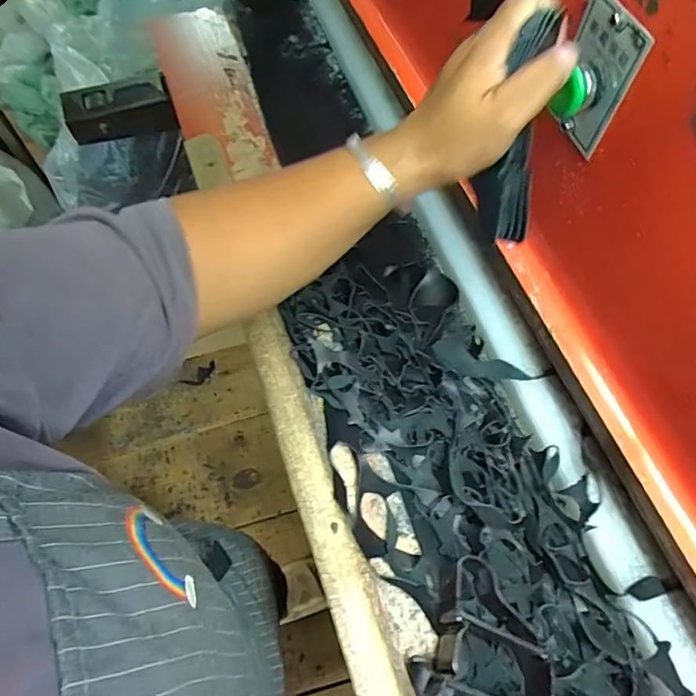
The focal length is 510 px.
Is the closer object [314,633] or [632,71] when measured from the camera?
[632,71]

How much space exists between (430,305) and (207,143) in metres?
0.310

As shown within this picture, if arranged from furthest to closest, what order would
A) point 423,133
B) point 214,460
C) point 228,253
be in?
1. point 214,460
2. point 228,253
3. point 423,133

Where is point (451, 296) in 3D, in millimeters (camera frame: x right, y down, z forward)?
(115, -57, 566)

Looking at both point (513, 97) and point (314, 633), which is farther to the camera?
point (314, 633)

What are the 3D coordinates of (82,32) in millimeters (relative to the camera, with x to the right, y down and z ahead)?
(-455, -541, 875)

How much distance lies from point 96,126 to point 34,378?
22.75 inches

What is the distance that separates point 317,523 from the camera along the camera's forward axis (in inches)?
16.44

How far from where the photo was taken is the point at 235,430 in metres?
1.376

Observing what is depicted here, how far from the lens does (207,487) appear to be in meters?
1.305

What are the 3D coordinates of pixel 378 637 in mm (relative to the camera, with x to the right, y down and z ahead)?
(23, 223, 394)

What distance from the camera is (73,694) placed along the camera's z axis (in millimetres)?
178

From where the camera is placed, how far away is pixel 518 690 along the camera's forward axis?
0.403 m

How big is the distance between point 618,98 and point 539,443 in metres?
0.291

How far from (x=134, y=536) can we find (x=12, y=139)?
1.487 meters

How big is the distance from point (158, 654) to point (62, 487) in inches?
3.51

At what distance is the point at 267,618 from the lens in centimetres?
59.5

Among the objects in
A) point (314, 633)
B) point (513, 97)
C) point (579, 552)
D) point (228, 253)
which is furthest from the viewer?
point (314, 633)

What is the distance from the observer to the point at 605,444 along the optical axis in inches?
16.85

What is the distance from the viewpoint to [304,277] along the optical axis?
0.371m

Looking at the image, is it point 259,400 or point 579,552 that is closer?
point 579,552

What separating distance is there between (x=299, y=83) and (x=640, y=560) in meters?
0.699

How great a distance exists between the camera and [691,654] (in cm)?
39.8
